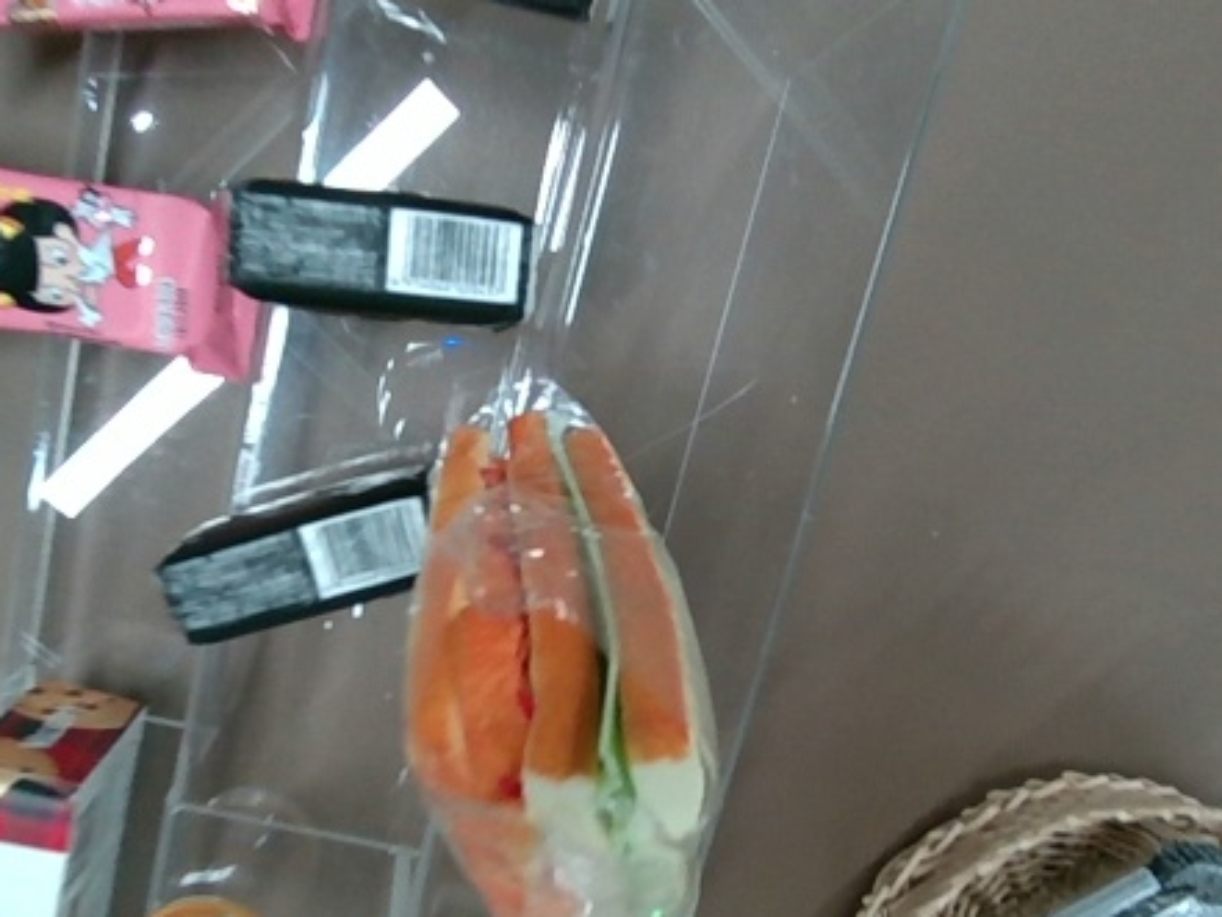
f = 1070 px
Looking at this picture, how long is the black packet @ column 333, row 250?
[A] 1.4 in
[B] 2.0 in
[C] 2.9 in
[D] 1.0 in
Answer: C
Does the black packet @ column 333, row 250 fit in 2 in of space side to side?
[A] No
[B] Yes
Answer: B
